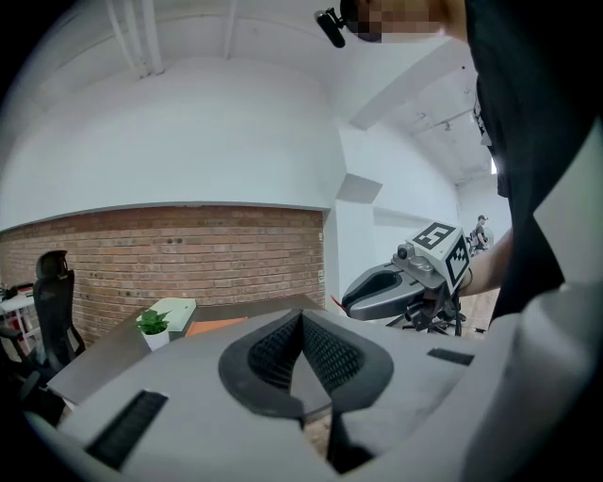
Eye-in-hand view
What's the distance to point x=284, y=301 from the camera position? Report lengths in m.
0.966 m

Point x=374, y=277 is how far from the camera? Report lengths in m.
0.206 m

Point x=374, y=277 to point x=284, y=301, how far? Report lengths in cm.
88.3 cm

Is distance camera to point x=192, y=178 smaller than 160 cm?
Yep

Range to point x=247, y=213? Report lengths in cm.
97.7 cm

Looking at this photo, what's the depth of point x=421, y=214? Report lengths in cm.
179.4 cm

